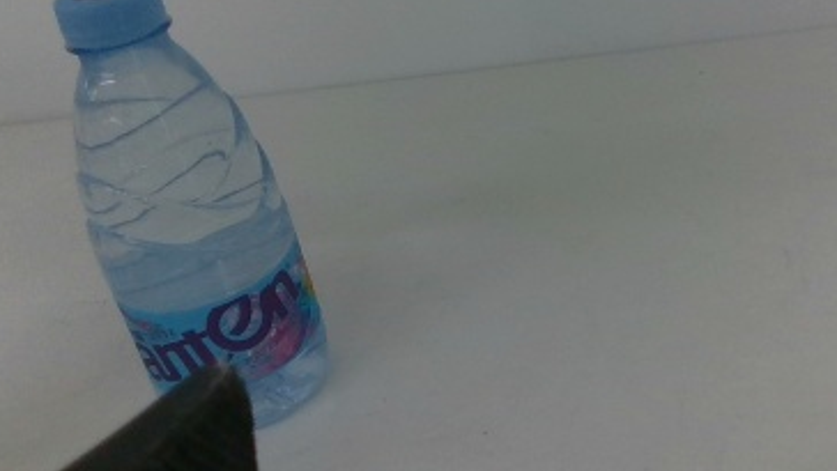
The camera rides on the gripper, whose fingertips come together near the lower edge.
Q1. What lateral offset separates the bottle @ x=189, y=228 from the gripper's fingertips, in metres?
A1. Looks like 0.113 metres to the left.

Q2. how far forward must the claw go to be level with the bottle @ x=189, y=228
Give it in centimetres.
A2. About 21.2 centimetres along the axis.

